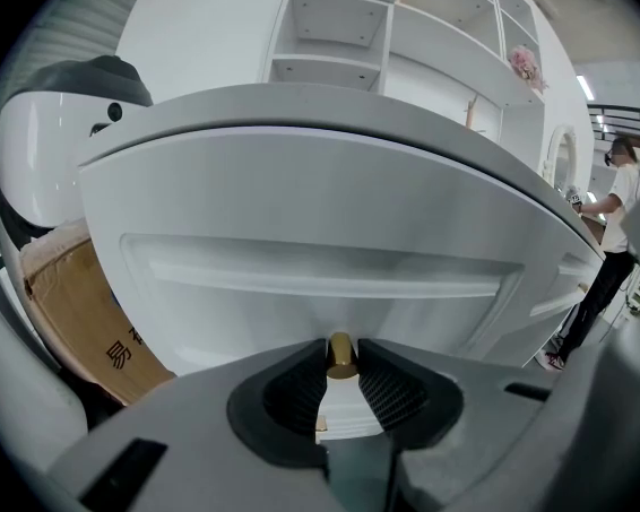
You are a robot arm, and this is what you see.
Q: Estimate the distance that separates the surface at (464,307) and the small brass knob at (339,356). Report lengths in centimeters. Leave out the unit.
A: 10.2
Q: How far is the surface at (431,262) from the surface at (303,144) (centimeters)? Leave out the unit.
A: 9.3
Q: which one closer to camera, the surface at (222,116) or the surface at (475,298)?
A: surface at (222,116)
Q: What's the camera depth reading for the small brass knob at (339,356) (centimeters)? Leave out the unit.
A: 9.5
